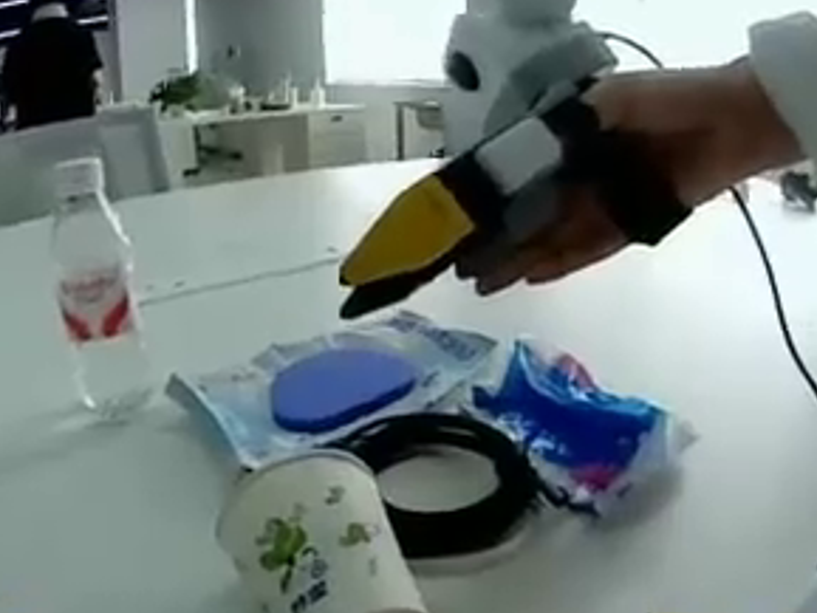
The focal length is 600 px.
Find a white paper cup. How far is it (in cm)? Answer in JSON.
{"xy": [303, 529], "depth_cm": 21.8}
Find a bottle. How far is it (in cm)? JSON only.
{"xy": [89, 247], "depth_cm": 34.0}
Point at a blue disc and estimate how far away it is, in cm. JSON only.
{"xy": [329, 388], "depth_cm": 40.0}
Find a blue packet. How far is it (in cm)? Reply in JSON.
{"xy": [592, 444], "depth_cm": 32.8}
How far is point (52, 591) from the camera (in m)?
0.256
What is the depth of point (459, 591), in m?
0.257
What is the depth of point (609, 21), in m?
2.278
